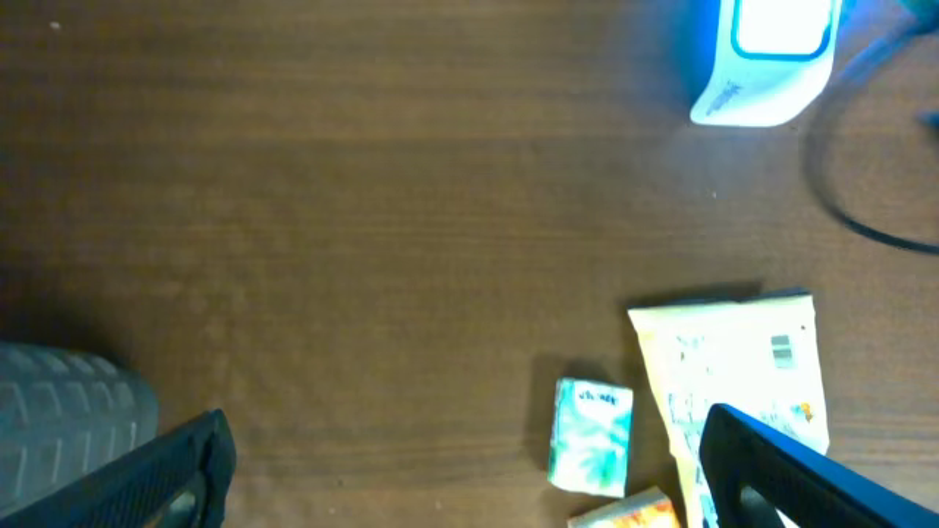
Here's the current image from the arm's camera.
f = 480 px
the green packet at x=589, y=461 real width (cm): 5.4
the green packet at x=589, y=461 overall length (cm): 7.7
